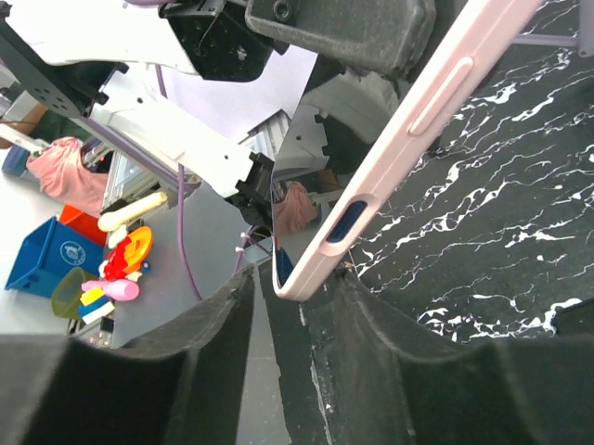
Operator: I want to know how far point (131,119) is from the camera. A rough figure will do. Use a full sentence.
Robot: Point (131,119) is at a depth of 42 cm.
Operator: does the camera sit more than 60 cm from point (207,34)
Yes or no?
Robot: No.
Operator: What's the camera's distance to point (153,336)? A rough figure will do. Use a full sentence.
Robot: The scene depth at point (153,336) is 8 cm.
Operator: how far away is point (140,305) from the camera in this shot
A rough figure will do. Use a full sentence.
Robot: Point (140,305) appears at a camera distance of 74 cm.
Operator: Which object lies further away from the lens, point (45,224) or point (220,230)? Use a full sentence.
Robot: Of point (45,224) and point (220,230), the one farther from the camera is point (45,224).
